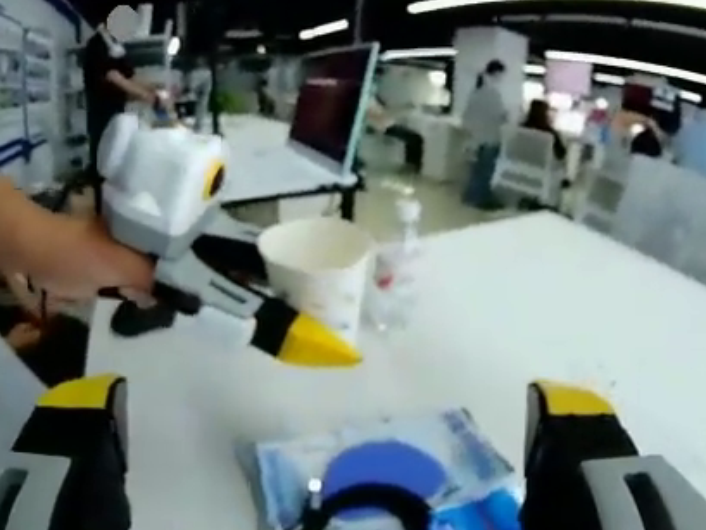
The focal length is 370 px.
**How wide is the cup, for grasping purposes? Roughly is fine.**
59 mm

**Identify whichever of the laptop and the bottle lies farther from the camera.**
the laptop

